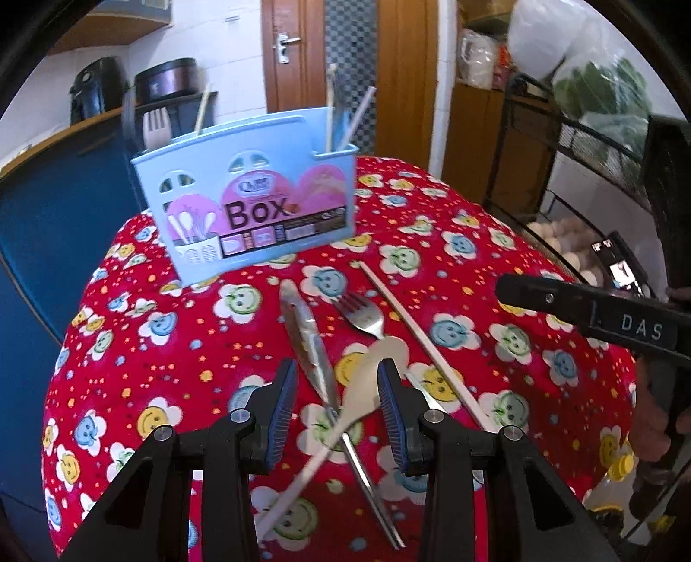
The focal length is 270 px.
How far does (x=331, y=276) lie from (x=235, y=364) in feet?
0.35

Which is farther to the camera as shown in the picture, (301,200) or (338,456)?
(301,200)

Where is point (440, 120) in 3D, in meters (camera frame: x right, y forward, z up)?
(0.533, 1.125, 0.935)

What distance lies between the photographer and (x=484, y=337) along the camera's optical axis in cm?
17.8

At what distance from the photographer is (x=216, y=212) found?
7.59 inches

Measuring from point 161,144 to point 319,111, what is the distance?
6.11 inches

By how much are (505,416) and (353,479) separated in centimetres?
10.3

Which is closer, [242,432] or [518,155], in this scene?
[242,432]

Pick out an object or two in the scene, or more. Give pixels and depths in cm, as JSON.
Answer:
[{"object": "steel fork", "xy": [360, 313], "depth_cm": 19.2}, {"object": "white plastic fork", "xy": [154, 123], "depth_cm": 16.1}, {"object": "single pale chopstick", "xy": [421, 341], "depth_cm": 17.7}, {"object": "cream plastic spoon", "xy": [367, 381], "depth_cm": 15.4}, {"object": "steel knife", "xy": [309, 333], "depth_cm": 18.3}]

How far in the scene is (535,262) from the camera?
9.44 inches

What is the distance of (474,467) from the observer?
6.4 cm

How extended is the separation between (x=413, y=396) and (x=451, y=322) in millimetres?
119

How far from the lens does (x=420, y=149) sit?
1264mm

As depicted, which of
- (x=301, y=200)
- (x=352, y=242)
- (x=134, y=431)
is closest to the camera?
(x=134, y=431)

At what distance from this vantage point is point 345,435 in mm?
133

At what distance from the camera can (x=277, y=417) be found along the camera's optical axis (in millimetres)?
78

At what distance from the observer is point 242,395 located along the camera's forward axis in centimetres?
15.4

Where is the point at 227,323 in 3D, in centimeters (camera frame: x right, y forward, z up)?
(-8.7, 19.3, -2.1)
